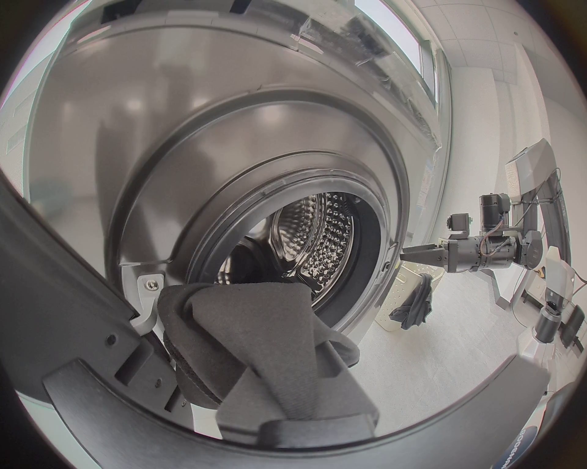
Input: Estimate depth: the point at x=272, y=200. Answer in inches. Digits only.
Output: 4.9
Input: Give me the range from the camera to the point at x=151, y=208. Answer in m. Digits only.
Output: 0.084
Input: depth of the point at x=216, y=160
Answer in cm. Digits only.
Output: 9.6
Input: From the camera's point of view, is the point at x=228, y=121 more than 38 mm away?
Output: yes
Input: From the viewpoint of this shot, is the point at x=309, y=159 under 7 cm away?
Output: no
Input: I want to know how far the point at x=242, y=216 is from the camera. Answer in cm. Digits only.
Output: 11.7
